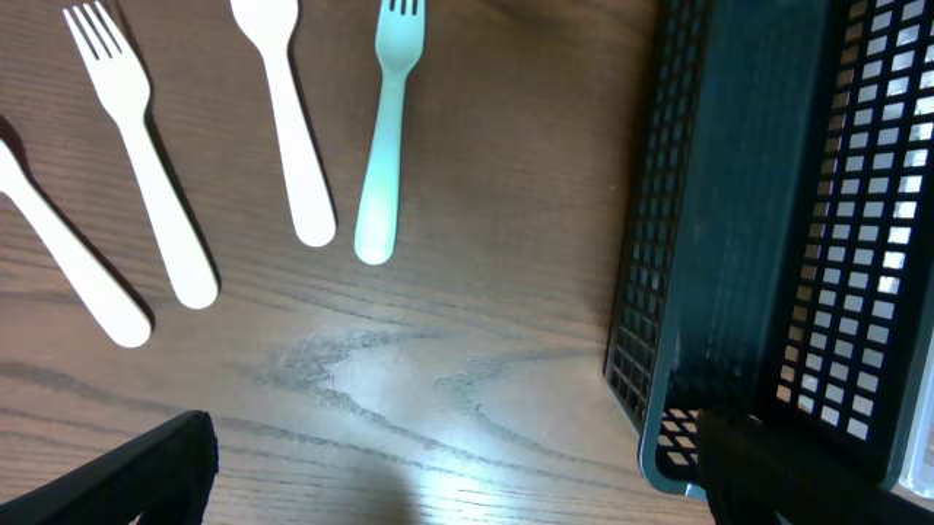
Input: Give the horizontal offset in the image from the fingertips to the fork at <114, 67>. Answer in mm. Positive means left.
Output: 186
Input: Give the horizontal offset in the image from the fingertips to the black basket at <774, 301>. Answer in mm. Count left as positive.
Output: -189
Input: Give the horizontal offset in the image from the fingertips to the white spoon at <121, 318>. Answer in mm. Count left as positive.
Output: 194
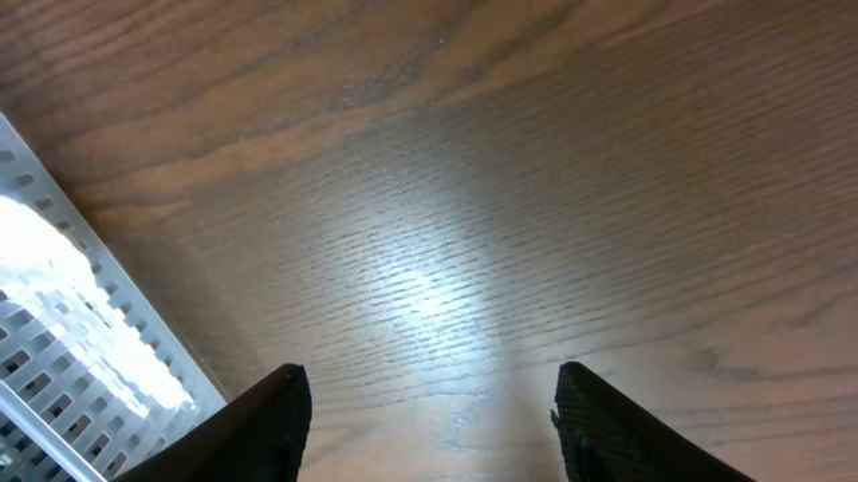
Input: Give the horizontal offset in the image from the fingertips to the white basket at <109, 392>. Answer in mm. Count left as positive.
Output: 163
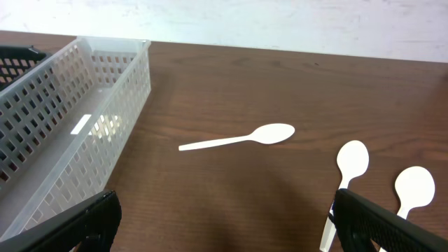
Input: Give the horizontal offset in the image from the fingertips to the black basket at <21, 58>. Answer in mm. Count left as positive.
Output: 294
